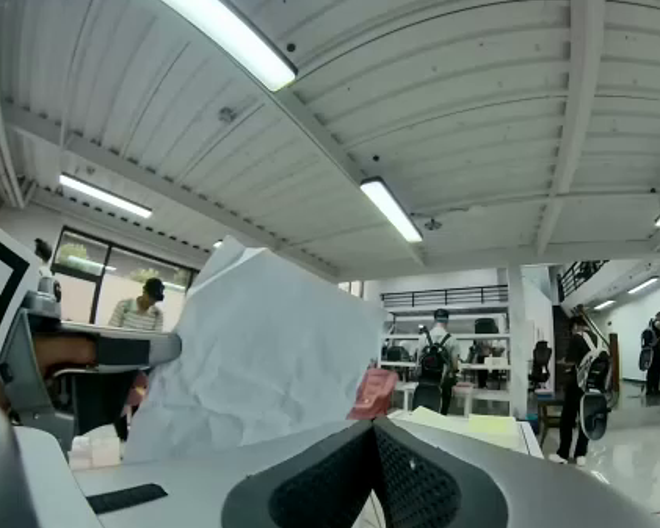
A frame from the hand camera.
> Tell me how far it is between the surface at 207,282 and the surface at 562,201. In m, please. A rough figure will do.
2.9 m
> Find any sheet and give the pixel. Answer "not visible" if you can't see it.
259,351
